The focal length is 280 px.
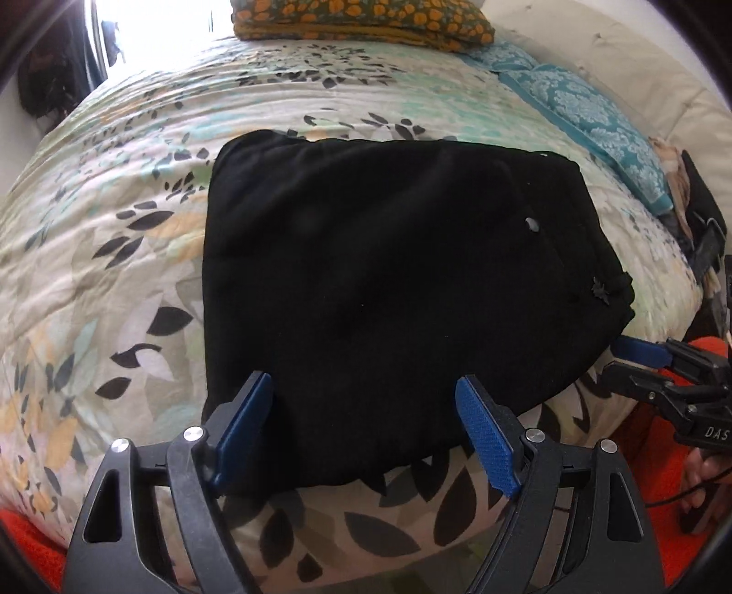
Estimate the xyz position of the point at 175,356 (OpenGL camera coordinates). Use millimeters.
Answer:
(-109, -31, -136)

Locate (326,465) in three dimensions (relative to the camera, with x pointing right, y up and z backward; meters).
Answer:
(-0.016, -0.074, -0.112)

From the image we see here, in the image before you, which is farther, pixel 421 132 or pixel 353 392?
pixel 421 132

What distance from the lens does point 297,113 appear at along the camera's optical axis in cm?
29.7

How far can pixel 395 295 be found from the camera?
14.1 centimetres

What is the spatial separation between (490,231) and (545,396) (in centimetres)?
10.5

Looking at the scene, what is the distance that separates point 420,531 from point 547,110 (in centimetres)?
95.3

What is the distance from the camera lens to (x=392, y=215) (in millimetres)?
155

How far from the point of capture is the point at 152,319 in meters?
0.143

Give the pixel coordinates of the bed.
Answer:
(114, 238)

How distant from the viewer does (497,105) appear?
466 millimetres

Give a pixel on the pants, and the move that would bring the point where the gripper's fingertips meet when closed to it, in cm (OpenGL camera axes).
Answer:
(389, 283), offset (1.4, 4.4, -1.2)

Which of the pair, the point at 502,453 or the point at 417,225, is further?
the point at 417,225

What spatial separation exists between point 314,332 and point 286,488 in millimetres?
80

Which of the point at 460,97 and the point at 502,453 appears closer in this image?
the point at 502,453

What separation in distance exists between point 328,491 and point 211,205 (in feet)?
0.619

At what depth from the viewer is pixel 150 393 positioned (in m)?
0.122

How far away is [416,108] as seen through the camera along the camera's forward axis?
36.6cm

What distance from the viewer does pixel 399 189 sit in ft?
0.536
